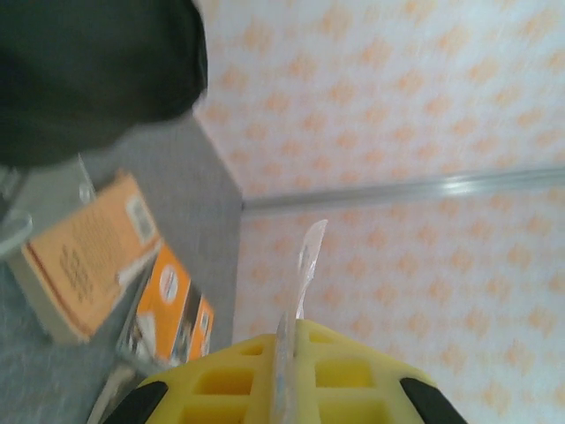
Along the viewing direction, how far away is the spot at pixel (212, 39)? roughly 55.6 centimeters
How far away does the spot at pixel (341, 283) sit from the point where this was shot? roughly 85.0 centimeters
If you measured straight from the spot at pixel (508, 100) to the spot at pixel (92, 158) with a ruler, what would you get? roughly 72.3 centimeters
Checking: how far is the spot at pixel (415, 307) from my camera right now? roughly 78.1 centimeters
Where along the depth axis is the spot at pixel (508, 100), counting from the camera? roughly 66.1 centimeters
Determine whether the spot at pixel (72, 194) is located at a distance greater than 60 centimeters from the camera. no
